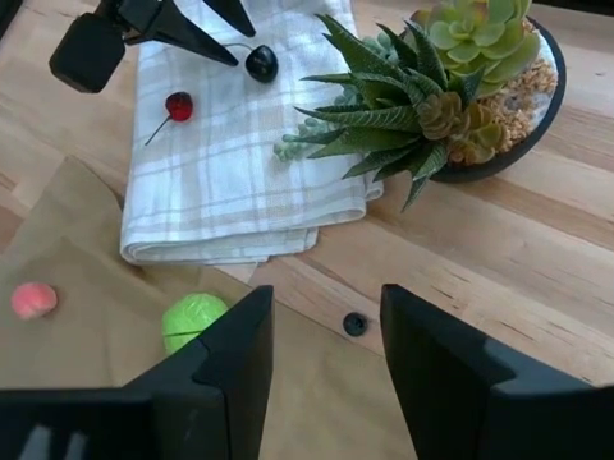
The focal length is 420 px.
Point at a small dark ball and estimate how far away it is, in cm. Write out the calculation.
Pixel: (261, 63)
Opposite edges: (251, 53), (275, 77)
Apparent span = sqrt((275 - 251)**2 + (77 - 53)**2) = 34 px
Actual span ~ 2.5 cm
Depth = focal length * actual span / apparent span = 420 * 2.5 / 34 = 30.9 cm
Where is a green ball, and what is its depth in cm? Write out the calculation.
Pixel: (198, 308)
Opposite edges: (163, 338), (214, 296)
Apparent span = sqrt((214 - 163)**2 + (338 - 296)**2) = 66 px
Actual span ~ 4.3 cm
Depth = focal length * actual span / apparent span = 420 * 4.3 / 66 = 27.4 cm
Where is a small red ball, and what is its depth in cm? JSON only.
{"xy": [178, 101], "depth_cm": 33.7}
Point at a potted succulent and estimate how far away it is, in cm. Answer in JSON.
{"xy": [443, 110], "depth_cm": 18.4}
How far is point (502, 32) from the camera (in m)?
0.204
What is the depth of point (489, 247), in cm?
25.6
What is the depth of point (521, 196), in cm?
25.6
